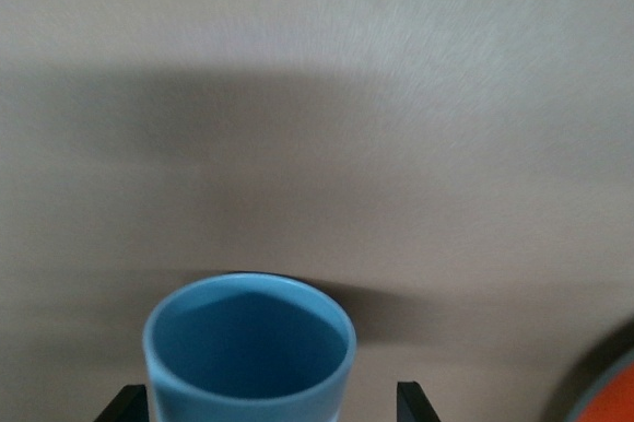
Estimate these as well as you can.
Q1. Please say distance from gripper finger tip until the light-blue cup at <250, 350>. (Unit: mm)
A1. Looks like 34 mm.

